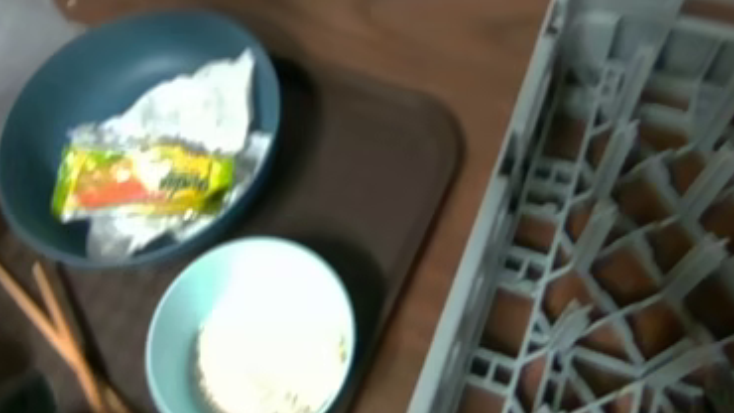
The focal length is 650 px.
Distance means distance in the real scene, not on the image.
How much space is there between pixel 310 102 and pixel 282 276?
0.148 m

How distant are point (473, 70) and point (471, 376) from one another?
226 millimetres

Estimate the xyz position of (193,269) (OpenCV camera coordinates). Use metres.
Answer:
(-0.104, 0.037, 0.387)

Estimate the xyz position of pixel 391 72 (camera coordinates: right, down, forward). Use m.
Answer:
(0.019, -0.102, 0.488)

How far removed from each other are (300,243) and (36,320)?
7.33 inches

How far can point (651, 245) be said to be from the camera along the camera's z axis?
396 mm

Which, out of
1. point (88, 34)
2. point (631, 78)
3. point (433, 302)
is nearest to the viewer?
point (631, 78)

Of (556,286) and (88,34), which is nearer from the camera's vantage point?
(556,286)

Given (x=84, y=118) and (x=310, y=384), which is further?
(x=84, y=118)

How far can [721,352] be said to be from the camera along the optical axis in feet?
1.182

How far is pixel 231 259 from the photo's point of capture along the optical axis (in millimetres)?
394

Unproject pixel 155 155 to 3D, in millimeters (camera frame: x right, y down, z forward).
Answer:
(-146, -35, 443)

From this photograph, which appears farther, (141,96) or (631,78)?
(141,96)

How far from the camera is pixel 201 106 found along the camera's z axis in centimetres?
46.7

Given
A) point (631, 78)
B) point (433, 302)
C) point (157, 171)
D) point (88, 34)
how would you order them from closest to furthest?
1. point (631, 78)
2. point (433, 302)
3. point (157, 171)
4. point (88, 34)

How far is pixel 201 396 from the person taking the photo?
387 millimetres

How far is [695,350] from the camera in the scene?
361 mm

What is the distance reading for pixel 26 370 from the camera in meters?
0.425

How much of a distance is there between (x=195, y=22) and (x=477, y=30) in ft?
0.700

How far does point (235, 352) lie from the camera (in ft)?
1.311

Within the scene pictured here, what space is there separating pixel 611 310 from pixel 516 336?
5.7 centimetres

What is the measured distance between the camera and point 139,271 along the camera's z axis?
0.443 metres

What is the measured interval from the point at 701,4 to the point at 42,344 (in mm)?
472
